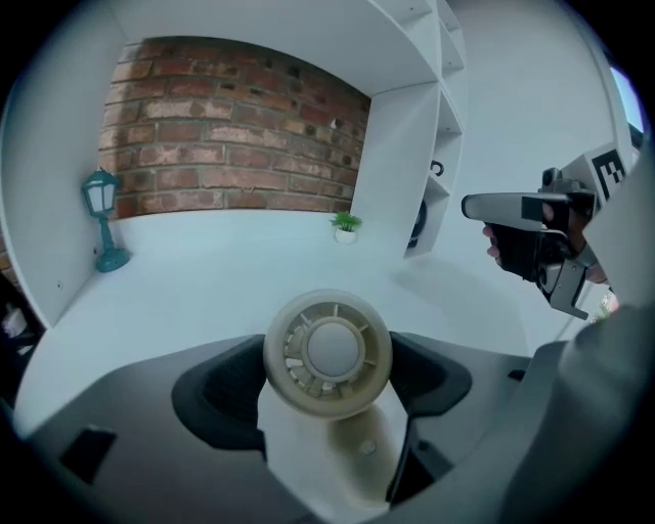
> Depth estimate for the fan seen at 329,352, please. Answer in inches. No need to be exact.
Close to 3 inches.
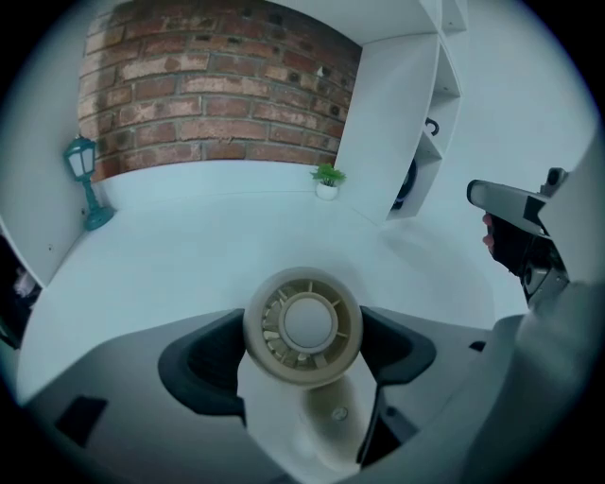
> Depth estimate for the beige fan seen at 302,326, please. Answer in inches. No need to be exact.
Close to 3 inches.
